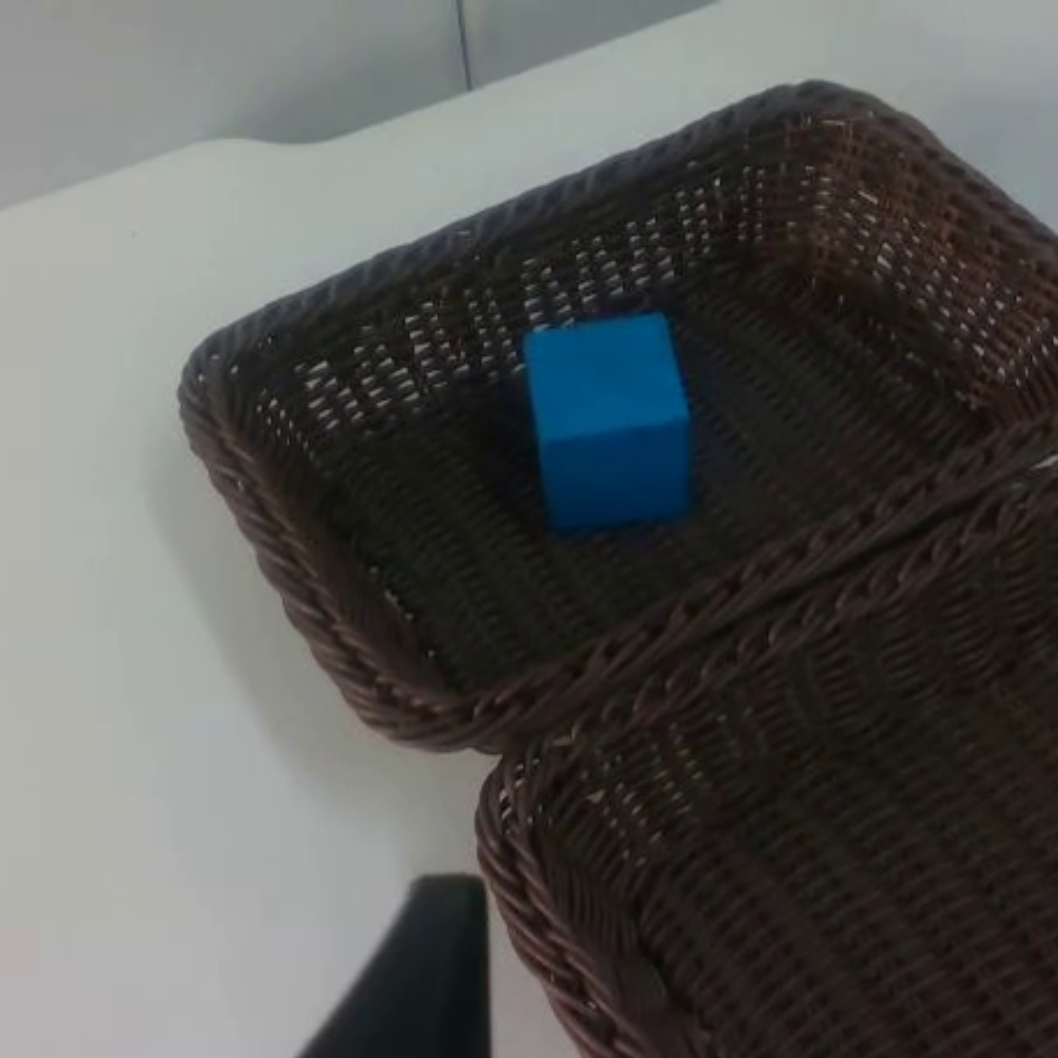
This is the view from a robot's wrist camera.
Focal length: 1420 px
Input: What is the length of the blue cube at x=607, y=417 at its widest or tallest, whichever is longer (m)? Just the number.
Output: 0.071
